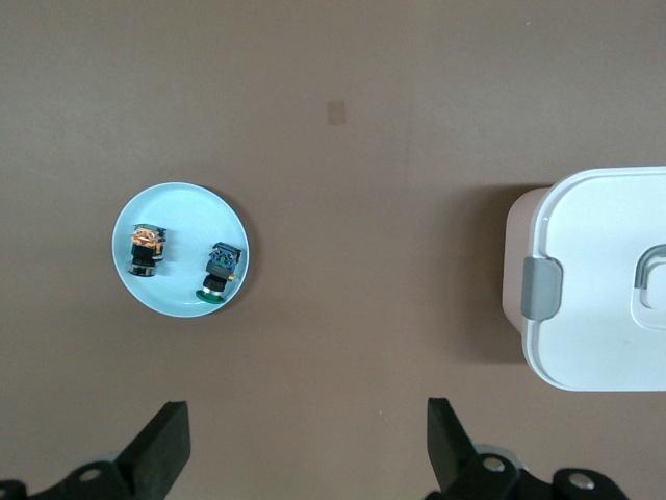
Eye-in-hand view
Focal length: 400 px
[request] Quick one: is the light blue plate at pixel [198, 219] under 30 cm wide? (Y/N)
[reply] Y.
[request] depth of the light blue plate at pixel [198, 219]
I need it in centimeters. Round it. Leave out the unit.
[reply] 55
